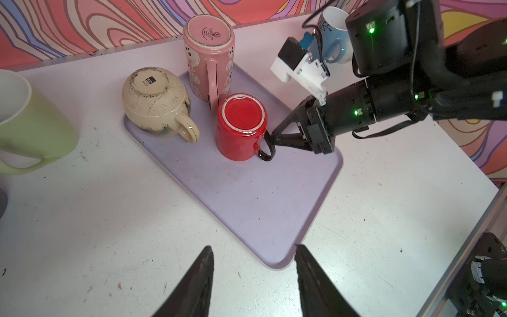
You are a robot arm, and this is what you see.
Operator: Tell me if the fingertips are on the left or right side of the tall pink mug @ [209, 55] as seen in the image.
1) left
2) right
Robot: 2) right
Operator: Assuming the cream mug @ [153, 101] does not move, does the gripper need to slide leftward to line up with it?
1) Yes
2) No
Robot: 1) Yes
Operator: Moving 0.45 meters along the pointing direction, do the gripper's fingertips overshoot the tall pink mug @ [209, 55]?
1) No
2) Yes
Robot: 2) Yes
